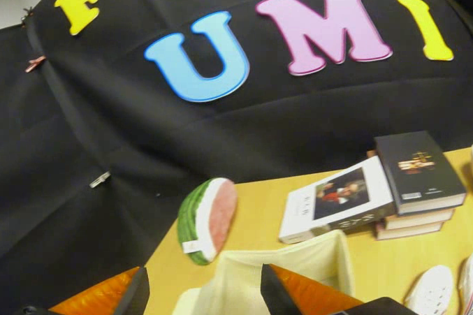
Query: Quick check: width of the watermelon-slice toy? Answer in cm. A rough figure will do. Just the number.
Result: 15
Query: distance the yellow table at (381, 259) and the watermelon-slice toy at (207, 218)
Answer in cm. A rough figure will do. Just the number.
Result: 44
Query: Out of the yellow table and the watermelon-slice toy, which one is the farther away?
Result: watermelon-slice toy
